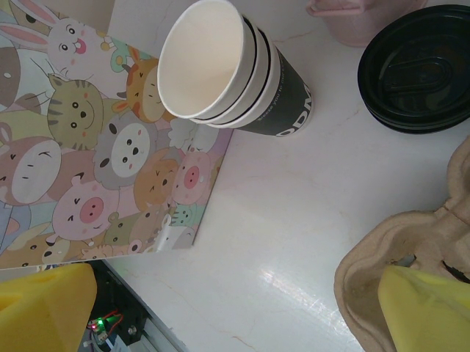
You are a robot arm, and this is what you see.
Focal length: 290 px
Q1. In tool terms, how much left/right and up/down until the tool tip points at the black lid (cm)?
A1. Right: 13.9 centimetres, then up: 4.2 centimetres

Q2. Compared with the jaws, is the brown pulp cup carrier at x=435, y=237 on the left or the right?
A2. Right

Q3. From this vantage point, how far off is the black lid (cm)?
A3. Roughly 22.5 centimetres

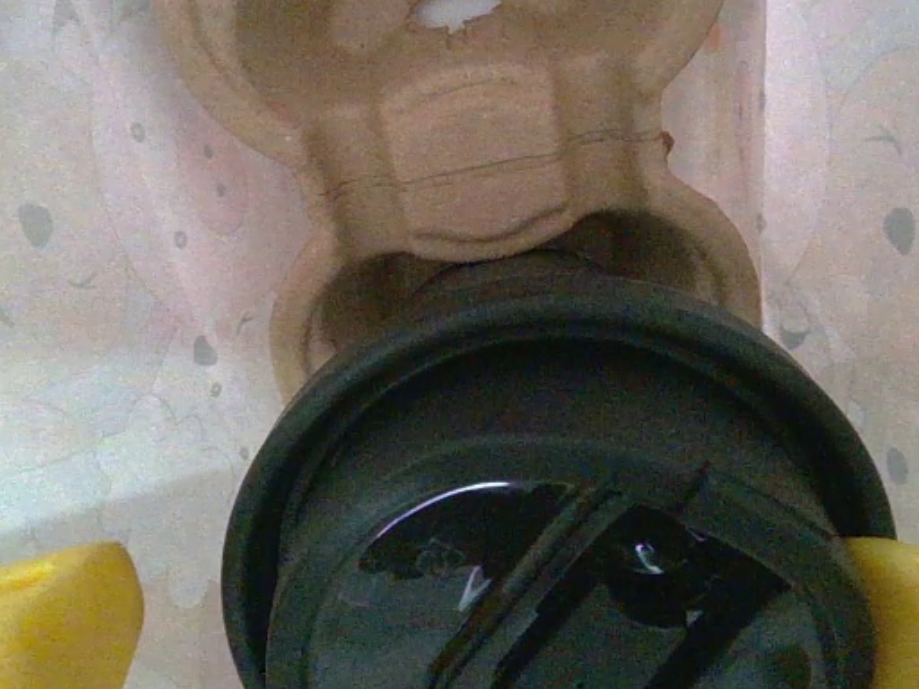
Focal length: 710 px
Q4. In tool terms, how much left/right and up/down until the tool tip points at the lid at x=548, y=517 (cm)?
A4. Right: 0.7 centimetres, then up: 2.2 centimetres

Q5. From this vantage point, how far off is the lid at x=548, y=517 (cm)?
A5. Roughly 7.2 centimetres

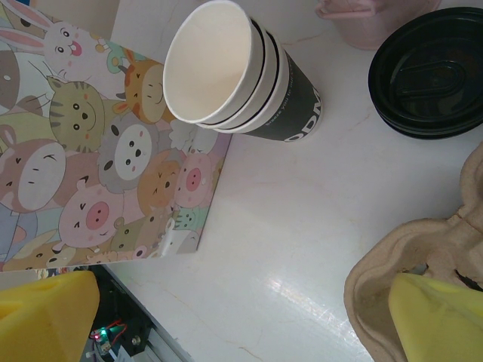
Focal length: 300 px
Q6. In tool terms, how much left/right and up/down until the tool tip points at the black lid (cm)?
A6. Right: 14.1 centimetres, then up: 4.7 centimetres

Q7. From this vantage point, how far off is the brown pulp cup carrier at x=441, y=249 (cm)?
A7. Roughly 21.1 centimetres

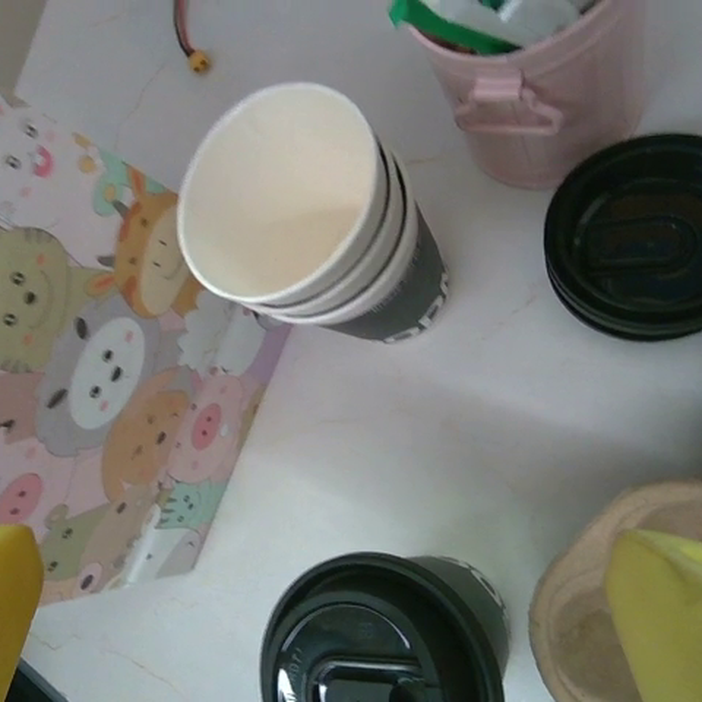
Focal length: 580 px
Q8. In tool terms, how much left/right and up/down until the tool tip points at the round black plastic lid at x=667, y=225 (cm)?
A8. Right: 15.6 centimetres, then up: 0.7 centimetres

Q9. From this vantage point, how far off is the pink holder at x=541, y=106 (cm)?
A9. Roughly 23.1 centimetres

